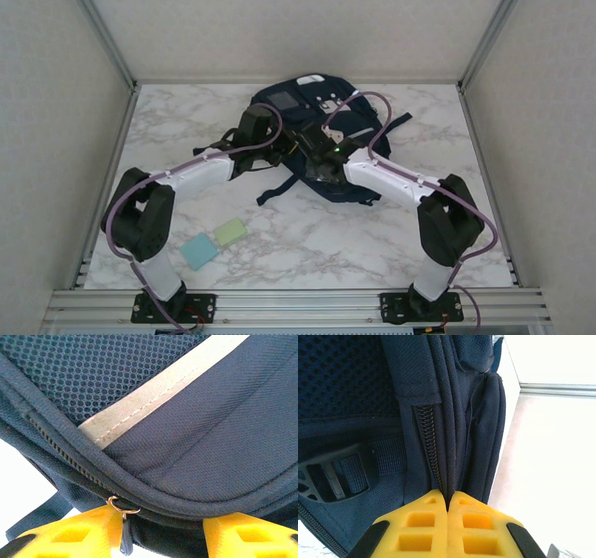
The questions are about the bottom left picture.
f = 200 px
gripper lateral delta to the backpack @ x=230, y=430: 3 centimeters to the right
